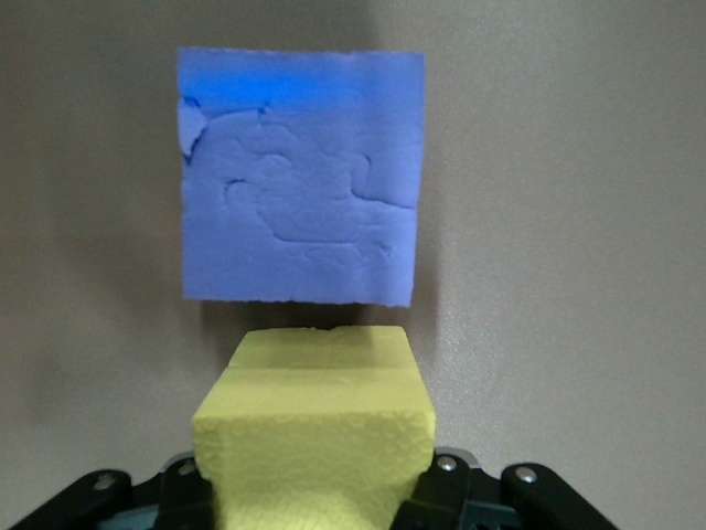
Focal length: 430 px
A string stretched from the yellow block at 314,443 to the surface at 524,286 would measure 11cm.
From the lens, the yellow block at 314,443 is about 10cm away.
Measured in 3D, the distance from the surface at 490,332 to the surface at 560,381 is 4cm.
